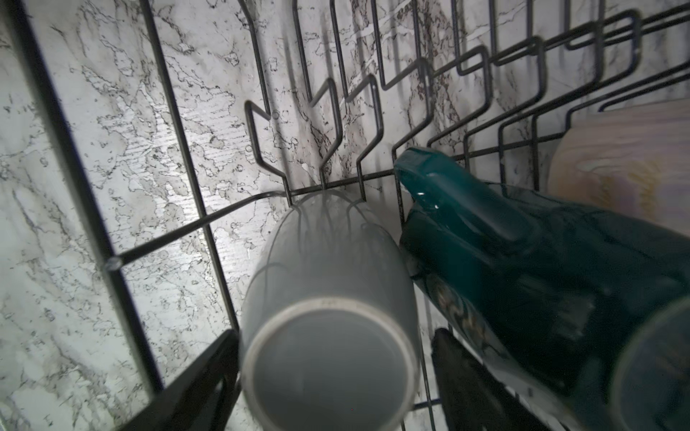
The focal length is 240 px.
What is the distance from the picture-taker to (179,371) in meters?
0.208

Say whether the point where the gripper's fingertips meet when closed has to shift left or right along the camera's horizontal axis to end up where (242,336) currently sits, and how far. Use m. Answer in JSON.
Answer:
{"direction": "left", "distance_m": 0.030}

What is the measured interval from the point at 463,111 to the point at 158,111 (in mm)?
227

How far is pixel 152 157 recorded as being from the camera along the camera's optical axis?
0.179m

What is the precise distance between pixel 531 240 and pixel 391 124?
0.126m

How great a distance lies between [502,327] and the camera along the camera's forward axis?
0.279 ft

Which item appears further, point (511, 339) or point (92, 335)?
point (92, 335)

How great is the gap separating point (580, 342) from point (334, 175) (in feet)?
0.499

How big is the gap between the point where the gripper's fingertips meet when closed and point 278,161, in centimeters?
13.1

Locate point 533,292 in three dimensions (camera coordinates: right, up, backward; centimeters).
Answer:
(6.5, -2.5, -7.9)

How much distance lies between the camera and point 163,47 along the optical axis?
0.553 feet

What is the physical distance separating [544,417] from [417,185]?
0.437 feet

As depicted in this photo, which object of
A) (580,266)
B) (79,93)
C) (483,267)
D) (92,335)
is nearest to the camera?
(580,266)

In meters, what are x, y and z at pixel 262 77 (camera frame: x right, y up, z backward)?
(-0.048, 0.081, -0.159)

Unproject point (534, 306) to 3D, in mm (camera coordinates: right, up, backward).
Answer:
(64, -29, -78)

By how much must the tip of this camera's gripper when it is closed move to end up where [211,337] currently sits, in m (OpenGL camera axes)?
(-0.107, -0.051, -0.110)

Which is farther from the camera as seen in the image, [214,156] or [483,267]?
[214,156]

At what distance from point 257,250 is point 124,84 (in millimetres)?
145

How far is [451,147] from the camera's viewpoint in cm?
19.0

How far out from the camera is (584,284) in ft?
0.230

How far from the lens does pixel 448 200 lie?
3.99 inches

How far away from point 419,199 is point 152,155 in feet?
0.624

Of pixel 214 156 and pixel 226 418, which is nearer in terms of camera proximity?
pixel 226 418

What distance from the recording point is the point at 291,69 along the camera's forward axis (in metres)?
0.175

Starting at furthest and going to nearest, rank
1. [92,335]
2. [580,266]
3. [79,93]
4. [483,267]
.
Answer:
[92,335] → [79,93] → [483,267] → [580,266]

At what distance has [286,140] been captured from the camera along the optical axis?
7.19 inches

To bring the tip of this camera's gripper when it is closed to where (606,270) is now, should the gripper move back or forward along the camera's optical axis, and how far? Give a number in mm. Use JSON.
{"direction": "back", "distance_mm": 27}
